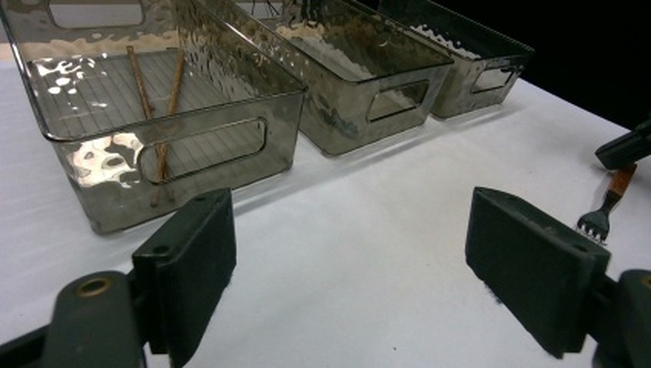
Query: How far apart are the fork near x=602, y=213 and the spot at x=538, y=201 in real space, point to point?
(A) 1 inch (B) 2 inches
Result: (B) 2 inches
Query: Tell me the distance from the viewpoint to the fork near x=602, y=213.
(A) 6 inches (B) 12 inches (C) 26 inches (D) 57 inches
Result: (B) 12 inches
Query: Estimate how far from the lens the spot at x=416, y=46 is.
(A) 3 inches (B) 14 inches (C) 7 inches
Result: (B) 14 inches
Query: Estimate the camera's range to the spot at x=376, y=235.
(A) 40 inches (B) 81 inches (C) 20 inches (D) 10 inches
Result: (D) 10 inches
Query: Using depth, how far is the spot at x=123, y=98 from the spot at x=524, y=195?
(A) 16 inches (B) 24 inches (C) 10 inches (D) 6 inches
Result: (A) 16 inches
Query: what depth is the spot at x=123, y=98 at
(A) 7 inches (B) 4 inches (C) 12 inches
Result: (C) 12 inches
